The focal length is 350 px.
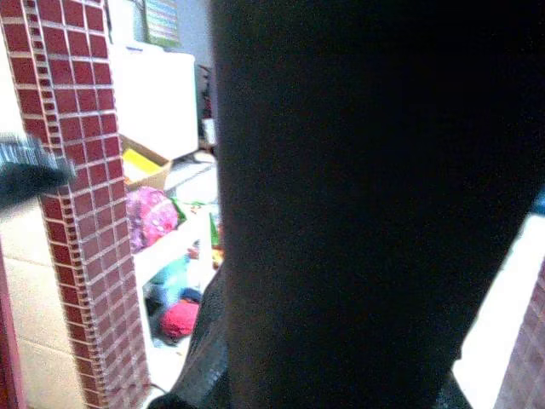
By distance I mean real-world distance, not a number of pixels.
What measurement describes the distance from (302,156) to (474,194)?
0.108ft

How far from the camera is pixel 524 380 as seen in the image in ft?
2.022

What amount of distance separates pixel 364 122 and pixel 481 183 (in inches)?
0.98

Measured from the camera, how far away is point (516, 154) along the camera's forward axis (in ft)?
0.205

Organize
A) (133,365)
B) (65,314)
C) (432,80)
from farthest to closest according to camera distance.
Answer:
(133,365)
(65,314)
(432,80)

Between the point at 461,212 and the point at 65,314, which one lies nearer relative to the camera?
the point at 461,212

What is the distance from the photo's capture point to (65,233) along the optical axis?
0.638m

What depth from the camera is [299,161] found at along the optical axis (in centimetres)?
6.3

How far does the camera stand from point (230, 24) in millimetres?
62

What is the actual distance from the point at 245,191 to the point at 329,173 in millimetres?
16

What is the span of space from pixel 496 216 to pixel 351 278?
3.0 centimetres

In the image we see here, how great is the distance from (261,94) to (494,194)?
47 mm

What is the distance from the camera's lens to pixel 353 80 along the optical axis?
58mm

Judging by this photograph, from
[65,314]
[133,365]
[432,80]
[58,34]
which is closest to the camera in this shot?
[432,80]

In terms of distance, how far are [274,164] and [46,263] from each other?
76.9 cm

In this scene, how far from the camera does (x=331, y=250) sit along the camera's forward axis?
7.1 centimetres

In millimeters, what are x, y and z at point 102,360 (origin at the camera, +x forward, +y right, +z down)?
(768, -377, 356)

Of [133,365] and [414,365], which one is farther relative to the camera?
[133,365]

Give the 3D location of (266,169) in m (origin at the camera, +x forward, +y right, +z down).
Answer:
(0.065, -0.001, -0.006)

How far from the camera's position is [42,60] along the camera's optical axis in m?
0.546

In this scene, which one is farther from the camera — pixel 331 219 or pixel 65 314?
pixel 65 314

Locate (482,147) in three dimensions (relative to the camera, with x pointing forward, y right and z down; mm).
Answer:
(62, 38, -10)

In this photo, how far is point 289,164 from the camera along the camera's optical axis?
0.063 meters
